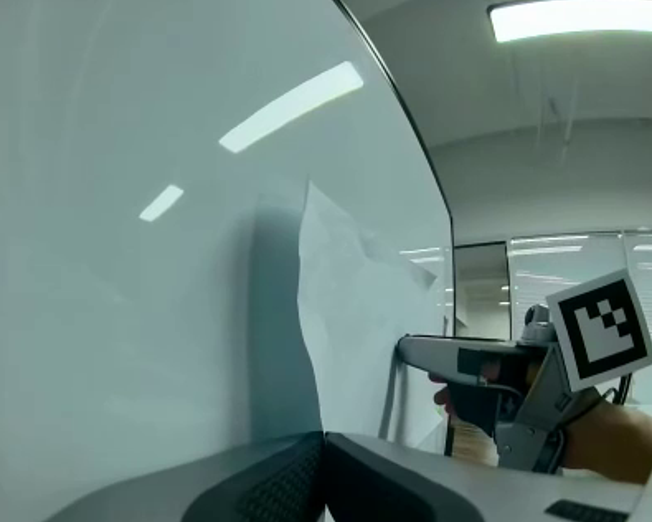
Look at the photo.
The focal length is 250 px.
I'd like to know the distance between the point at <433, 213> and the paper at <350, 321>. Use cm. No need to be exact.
36 cm
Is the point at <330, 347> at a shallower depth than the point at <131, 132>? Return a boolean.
False
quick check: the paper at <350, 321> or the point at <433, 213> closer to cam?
The paper at <350, 321>
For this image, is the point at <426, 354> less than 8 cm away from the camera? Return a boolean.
False
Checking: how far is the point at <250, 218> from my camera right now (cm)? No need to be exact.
10 cm
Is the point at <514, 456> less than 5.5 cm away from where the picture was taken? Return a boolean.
False
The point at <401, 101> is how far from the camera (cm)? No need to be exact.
36 cm
